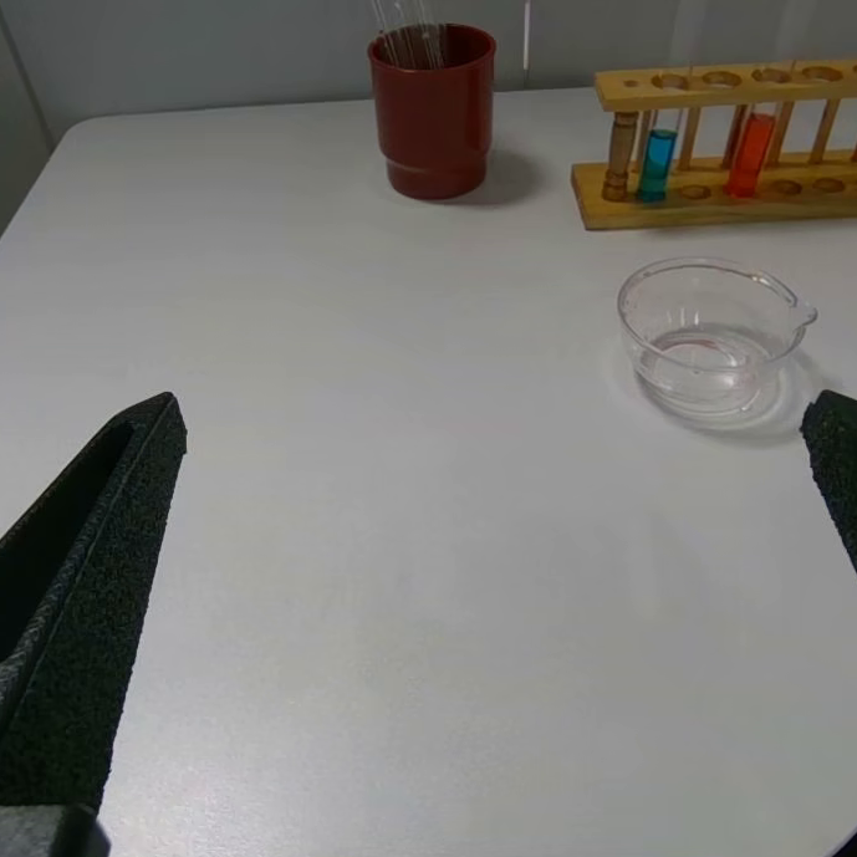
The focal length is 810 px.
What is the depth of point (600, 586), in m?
0.328
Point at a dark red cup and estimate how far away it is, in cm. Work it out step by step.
Location: (435, 101)
Edge pixels: (377, 119), (492, 105)
Apparent size = √((492 - 377)² + (119 - 105)²) = 116 px
Real size ≈ 7.4 cm
Depth = focal length × real size / apparent size = 810 × 7.4 / 116 = 51.7 cm
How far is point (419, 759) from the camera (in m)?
0.282
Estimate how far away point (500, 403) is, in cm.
40.4
